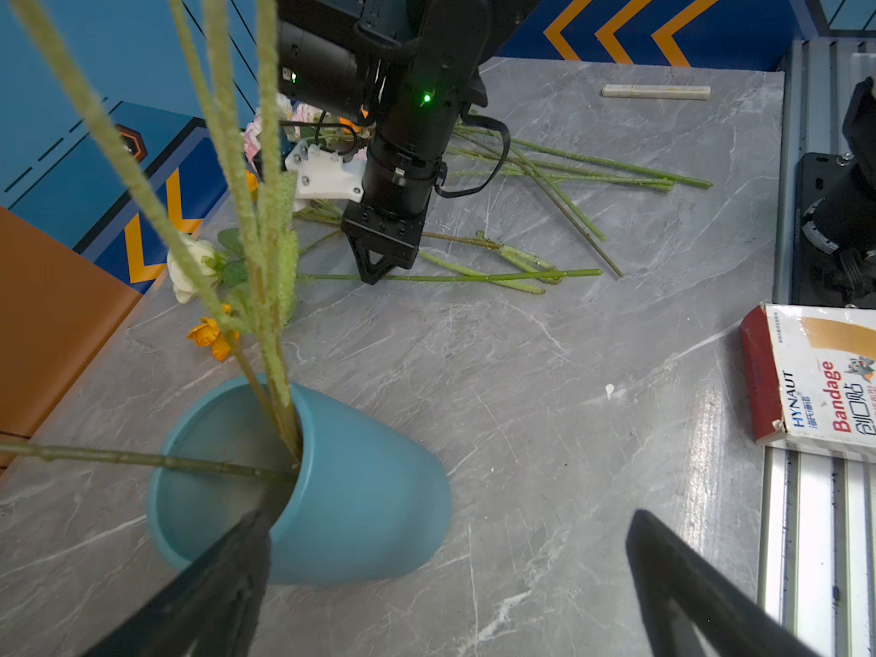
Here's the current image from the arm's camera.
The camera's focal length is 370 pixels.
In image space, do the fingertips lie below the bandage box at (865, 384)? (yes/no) Yes
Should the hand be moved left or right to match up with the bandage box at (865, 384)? Right
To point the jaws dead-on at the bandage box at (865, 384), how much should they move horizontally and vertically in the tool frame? 12 in right, 3 in down
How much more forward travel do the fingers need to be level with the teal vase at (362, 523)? 2 in
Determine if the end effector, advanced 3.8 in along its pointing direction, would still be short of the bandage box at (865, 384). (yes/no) Yes
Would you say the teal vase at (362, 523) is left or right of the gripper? Left
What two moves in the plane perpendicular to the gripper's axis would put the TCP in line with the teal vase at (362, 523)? 2 in left, 3 in down
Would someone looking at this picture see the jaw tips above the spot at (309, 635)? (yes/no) Yes
